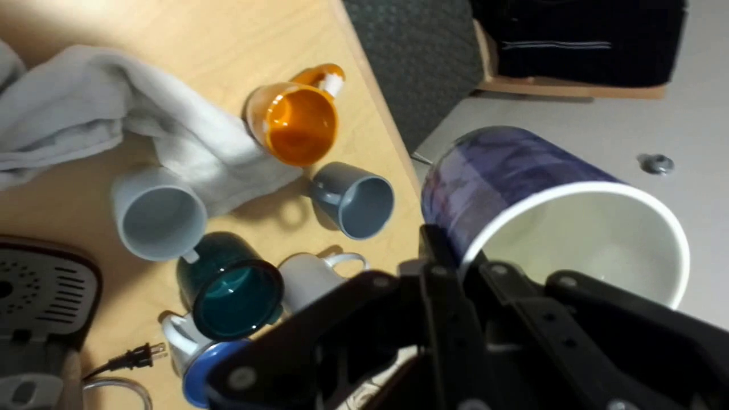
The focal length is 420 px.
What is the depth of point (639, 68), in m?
1.019
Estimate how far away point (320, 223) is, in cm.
64.7
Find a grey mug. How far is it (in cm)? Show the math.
Pixel: (364, 205)
Opposite edges: (310, 185), (390, 216)
Apparent span = √((390 − 310)² + (216 − 185)²) = 86 px
Physical span ≈ 11.9 cm
Distance = focal length × physical span ÷ apparent span = 420 × 11.9 ÷ 86 = 58.1 cm
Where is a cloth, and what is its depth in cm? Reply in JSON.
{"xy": [188, 143], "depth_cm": 44.5}
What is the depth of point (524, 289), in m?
0.117
